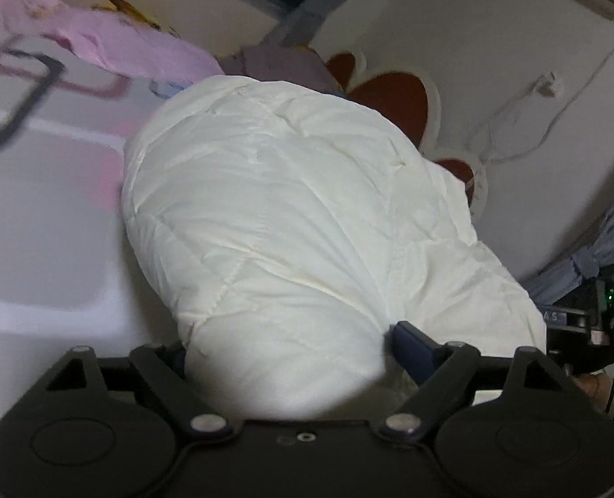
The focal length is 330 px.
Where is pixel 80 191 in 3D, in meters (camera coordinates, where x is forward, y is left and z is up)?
(0.217, 0.182, 0.047)

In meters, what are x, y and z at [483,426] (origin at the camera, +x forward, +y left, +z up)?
(0.055, -0.037, -0.037)

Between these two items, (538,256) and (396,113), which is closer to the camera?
(538,256)

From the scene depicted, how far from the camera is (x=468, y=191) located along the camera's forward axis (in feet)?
3.975

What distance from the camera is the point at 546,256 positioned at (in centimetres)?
102.0

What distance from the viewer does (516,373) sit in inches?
2.88

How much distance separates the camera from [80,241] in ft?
0.637

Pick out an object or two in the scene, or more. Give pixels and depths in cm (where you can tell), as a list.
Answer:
- pink cloth [106,33]: 46.8 cm
- bed sheet [39,224]: 17.5 cm
- white cable [551,125]
- white puffy quilted jacket [279,215]

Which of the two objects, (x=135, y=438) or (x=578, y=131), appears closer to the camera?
(x=135, y=438)

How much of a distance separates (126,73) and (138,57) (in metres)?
0.138

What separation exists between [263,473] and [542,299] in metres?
1.161

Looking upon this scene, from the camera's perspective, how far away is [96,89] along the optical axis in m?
0.334

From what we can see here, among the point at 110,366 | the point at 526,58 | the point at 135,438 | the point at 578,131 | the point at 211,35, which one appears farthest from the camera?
the point at 211,35

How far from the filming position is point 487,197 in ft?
3.925

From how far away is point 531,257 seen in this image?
1061mm

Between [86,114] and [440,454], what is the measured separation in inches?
15.32

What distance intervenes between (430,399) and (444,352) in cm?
3.9

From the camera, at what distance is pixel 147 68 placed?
475mm
